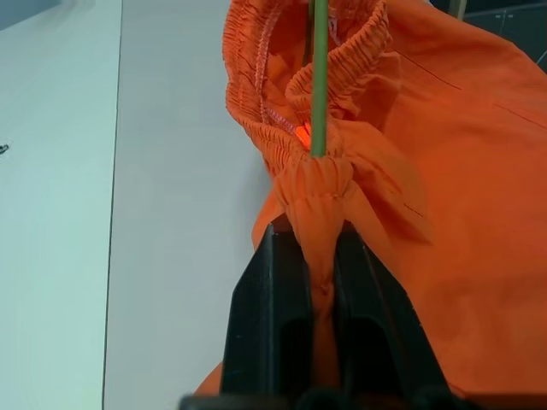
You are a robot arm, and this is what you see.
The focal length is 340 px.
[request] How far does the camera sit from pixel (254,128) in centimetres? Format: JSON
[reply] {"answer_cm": 12.3}
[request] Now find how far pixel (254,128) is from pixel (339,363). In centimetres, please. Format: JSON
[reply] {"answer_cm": 8.5}
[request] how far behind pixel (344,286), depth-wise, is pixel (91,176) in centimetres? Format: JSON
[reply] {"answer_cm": 29.5}
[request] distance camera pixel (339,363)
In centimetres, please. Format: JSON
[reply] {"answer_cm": 6.5}
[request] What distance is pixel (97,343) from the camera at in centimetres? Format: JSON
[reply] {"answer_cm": 26.5}
